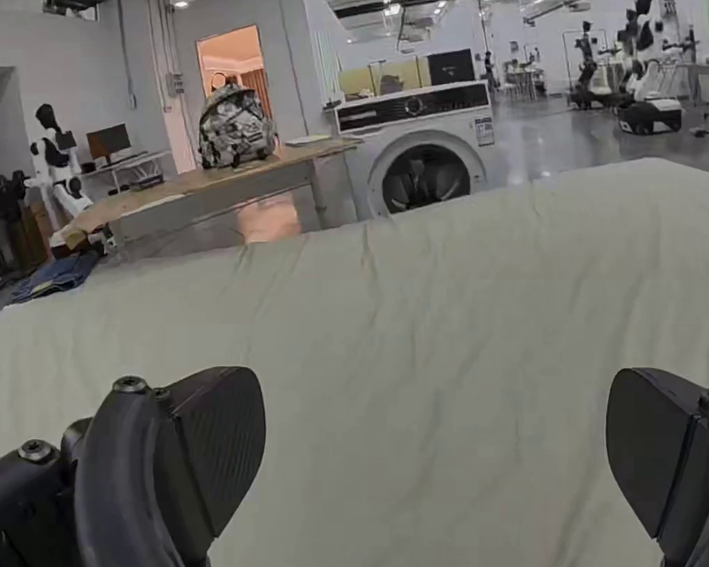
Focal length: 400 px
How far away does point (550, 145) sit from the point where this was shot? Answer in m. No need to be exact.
3.8 meters

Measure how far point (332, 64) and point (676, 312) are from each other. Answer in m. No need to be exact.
7.7 meters

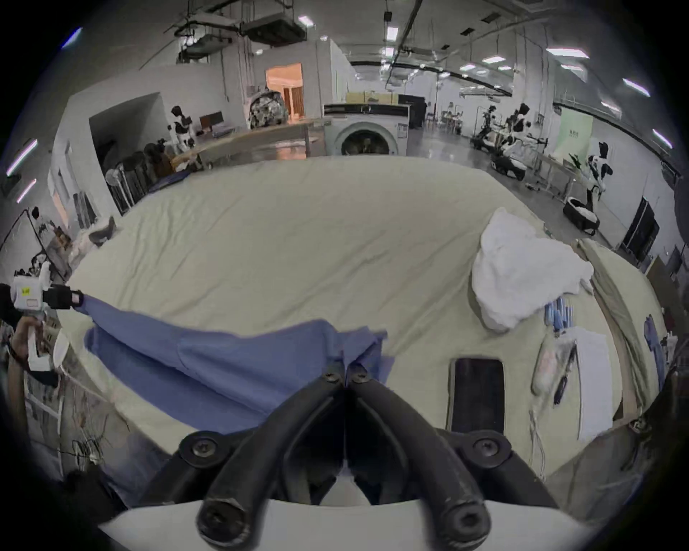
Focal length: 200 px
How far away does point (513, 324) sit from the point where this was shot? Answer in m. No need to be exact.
0.2 meters

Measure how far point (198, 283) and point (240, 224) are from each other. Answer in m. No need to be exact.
0.2 meters

